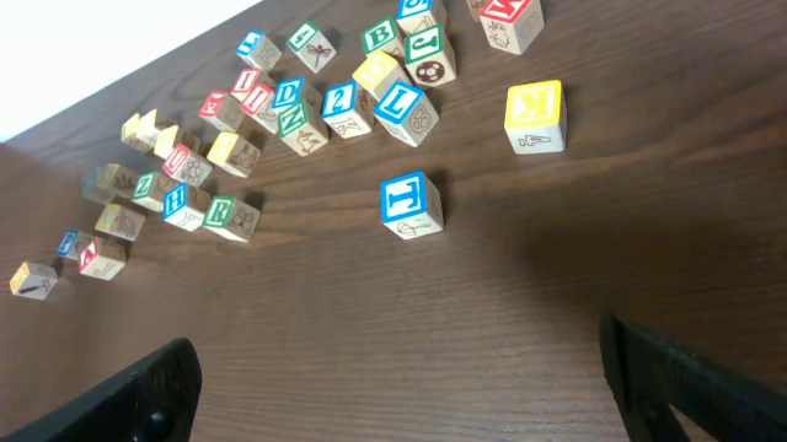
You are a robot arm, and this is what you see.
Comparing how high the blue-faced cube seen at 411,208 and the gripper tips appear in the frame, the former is higher.
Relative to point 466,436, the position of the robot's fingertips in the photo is higher.
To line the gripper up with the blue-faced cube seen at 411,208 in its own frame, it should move 1.2 cm right and 2.3 cm down.
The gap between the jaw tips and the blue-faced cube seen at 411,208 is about 15.3 cm.
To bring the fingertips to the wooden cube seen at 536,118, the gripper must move 8.2 cm right, 3.0 cm up and 15.7 cm forward.
